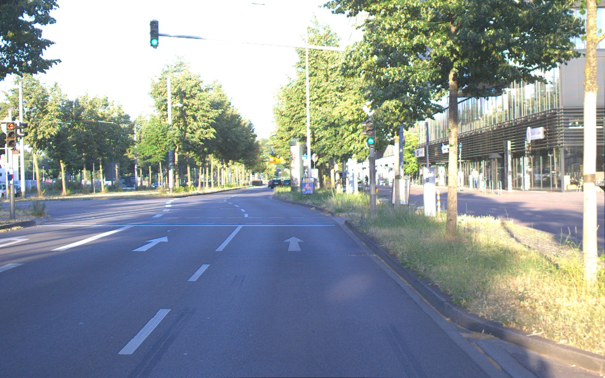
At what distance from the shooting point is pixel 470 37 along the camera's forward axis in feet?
61.3

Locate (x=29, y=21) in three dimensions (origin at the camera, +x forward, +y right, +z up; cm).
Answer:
(2942, -739, 443)

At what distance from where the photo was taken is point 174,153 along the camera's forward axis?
253 ft

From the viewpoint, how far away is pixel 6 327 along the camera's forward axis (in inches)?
417

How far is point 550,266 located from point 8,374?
339 inches

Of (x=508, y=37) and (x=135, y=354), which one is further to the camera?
(x=508, y=37)

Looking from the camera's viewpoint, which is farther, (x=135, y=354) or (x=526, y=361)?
(x=135, y=354)

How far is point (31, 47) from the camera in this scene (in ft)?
105

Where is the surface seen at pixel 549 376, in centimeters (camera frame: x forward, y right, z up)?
(791, 183, -139)

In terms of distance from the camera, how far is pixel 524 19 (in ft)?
63.5

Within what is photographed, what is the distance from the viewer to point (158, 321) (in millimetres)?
10968

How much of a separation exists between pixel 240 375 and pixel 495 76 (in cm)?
1473

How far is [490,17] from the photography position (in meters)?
20.6

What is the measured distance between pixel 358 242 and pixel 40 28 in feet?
38.1

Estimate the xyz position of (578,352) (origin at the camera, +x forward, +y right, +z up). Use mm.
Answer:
(8399, 2164, -1293)

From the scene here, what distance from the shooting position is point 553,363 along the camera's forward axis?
334 inches

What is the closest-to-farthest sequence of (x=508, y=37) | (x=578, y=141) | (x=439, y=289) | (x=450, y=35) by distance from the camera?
(x=439, y=289), (x=508, y=37), (x=450, y=35), (x=578, y=141)

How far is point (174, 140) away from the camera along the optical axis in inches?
3009

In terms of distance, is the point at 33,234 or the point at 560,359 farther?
the point at 33,234

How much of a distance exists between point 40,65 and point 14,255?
1439 centimetres

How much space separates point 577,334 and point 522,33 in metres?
11.3

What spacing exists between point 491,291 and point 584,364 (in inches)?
141

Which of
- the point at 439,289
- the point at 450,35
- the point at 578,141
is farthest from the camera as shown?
the point at 578,141
